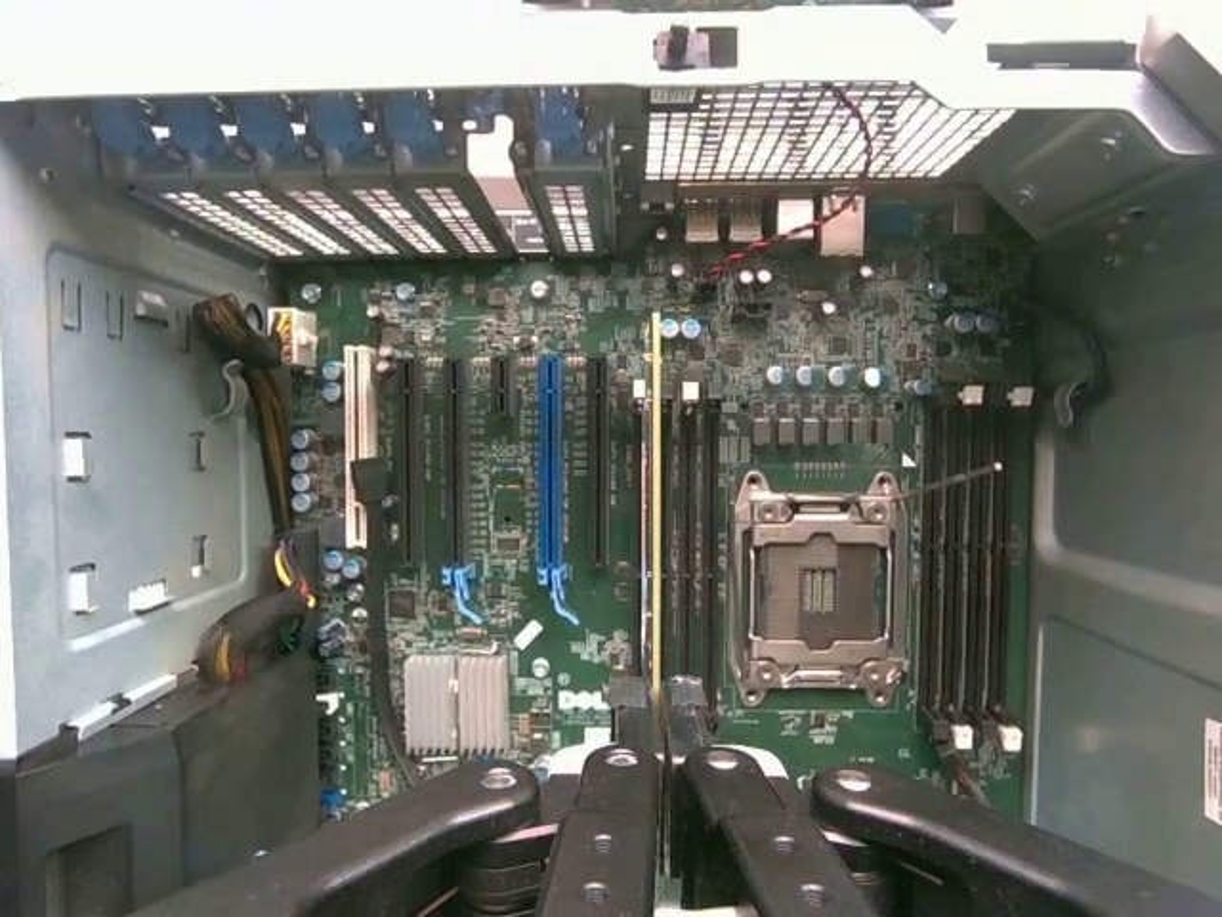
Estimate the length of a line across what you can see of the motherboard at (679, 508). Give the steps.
Real size ≈ 31.7 cm
Opposite edges: (297, 510), (1026, 508)
Apparent size = √((1026 − 297)² + (510 − 508)²) = 729 px
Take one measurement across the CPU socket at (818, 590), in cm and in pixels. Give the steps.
Real size ≈ 8.4 cm
Opposite edges: (818, 493), (818, 688)
Apparent size = 688 − 493 = 195 px
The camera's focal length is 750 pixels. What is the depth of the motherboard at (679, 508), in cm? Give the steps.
Depth = focal length × real size / apparent size = 750 × 31.7 / 729 = 32.6 cm
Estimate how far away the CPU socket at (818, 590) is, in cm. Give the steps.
Depth = focal length × real size / apparent size = 750 × 8.4 / 195 = 32.3 cm
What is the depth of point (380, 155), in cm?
21.6
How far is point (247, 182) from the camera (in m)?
0.223
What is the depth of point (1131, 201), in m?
0.224
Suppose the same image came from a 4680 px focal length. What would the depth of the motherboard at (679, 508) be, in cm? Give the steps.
Depth = focal length × real size / apparent size = 4680 × 31.7 / 729 = 203.5 cm
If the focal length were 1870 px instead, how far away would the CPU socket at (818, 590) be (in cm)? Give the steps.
Depth = focal length × real size / apparent size = 1870 × 8.4 / 195 = 80.6 cm
